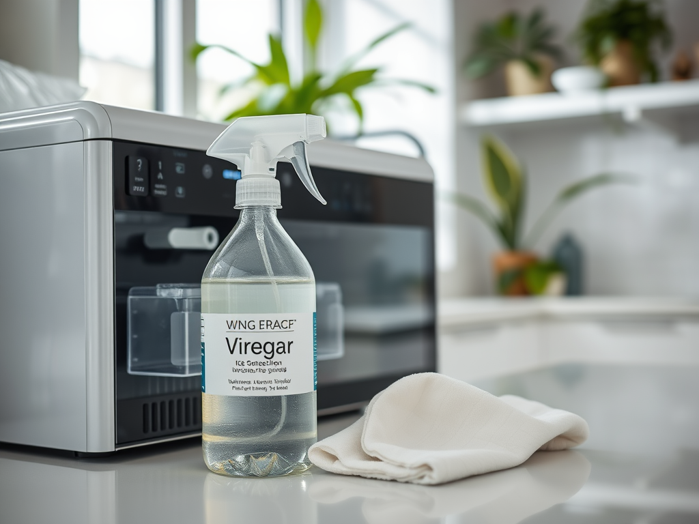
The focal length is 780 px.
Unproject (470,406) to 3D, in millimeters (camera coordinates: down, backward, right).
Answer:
(104, -562, 87)

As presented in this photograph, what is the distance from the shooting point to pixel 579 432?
59 cm

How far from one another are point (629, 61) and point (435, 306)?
212 centimetres

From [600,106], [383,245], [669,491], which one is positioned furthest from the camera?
[600,106]

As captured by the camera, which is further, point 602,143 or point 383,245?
point 602,143

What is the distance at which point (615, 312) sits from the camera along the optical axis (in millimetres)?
2377

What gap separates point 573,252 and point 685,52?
0.83 metres

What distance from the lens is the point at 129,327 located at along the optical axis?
60cm

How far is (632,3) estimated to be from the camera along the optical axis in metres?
2.76

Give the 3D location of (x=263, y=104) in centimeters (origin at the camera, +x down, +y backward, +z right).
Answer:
(-33, -166, -18)

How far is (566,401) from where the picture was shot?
0.83m

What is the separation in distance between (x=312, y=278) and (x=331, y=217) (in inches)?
10.8

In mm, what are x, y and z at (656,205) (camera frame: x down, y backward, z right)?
(-211, -2936, 1150)

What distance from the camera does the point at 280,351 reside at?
0.50 meters

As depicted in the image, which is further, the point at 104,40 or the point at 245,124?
the point at 104,40

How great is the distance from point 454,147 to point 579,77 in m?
0.51

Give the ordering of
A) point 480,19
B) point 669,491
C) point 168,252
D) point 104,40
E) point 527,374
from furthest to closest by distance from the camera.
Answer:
point 480,19 > point 104,40 > point 527,374 > point 168,252 > point 669,491

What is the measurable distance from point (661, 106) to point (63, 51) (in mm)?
2046

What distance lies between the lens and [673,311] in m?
2.30

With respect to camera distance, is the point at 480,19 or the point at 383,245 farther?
the point at 480,19

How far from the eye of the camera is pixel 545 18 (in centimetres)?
320

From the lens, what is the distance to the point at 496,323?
2.23 meters

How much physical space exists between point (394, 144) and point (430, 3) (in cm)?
67
